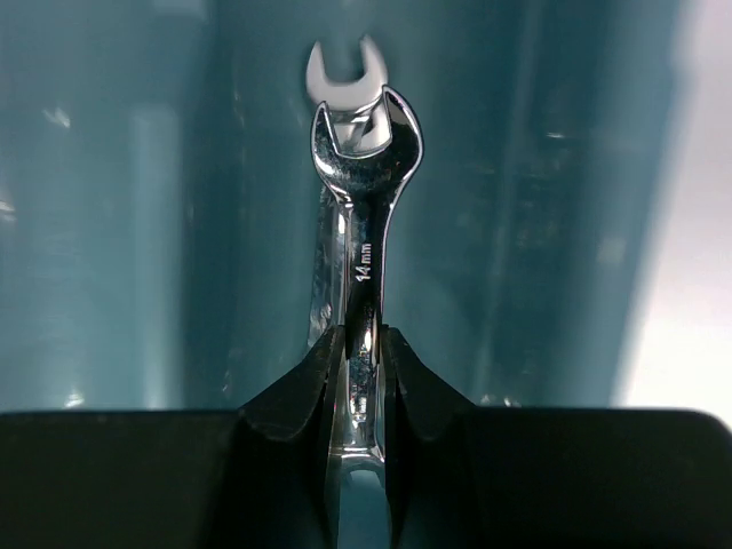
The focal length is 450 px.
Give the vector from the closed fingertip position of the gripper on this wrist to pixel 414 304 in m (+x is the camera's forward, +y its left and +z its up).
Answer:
(0.053, -0.023, 0.006)

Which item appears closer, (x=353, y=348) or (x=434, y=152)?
(x=353, y=348)

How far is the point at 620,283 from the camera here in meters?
0.223

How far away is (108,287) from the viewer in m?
0.181

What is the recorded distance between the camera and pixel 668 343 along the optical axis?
0.785ft

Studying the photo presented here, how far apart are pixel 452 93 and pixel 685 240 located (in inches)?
5.80

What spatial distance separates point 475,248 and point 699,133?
5.08 inches

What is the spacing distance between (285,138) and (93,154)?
2.85 inches

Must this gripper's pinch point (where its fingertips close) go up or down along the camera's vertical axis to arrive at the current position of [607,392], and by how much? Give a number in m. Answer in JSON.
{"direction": "down", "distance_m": 0.043}

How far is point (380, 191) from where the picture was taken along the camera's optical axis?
0.404 ft

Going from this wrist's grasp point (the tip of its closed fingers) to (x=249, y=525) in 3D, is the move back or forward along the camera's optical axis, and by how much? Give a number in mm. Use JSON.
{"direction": "back", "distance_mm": 104}

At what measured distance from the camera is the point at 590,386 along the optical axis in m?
0.231

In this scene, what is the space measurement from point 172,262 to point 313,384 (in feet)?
0.374

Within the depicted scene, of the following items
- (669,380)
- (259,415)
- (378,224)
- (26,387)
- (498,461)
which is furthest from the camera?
(669,380)

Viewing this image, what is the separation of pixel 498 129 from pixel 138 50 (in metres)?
0.142

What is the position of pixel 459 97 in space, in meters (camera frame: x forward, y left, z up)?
(0.183, -0.040, 0.071)

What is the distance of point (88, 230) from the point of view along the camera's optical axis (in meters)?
0.175

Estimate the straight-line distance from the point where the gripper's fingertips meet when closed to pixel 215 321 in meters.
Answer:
0.075

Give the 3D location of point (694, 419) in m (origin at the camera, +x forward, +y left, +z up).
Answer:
(0.033, -0.025, -0.011)

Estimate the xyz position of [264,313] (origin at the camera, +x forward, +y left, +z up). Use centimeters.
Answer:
(19.4, 4.2, -1.8)

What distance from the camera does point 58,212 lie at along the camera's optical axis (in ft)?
0.564

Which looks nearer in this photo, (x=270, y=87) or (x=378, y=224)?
(x=378, y=224)

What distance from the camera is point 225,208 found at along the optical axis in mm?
181

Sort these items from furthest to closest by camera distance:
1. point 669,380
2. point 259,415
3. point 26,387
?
point 669,380, point 26,387, point 259,415

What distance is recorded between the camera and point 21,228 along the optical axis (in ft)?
0.563

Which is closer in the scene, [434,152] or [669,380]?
[434,152]

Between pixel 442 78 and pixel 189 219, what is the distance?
116mm
